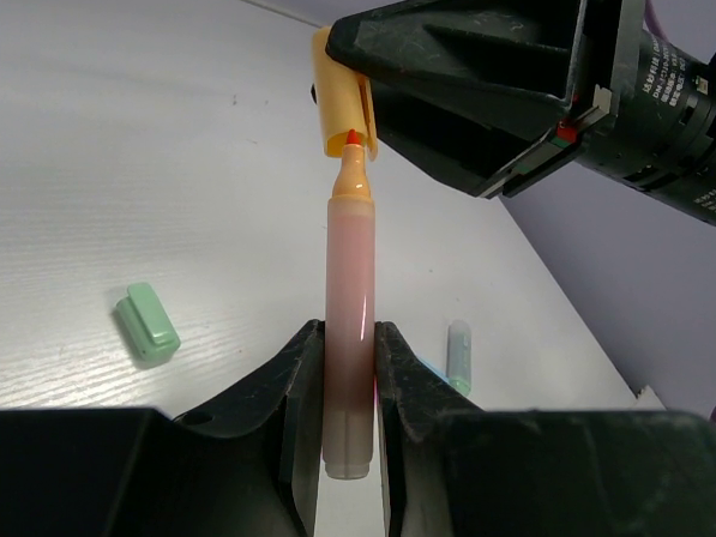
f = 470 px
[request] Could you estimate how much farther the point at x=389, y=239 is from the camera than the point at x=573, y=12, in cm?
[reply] 34.5 cm
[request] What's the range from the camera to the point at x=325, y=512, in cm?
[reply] 9.5 cm
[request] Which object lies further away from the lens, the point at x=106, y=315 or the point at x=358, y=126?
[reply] The point at x=106, y=315
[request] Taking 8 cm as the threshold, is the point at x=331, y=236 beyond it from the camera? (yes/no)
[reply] Yes
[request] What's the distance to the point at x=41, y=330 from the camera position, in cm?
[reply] 24.9 cm
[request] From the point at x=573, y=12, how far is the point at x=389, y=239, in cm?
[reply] 35.1 cm
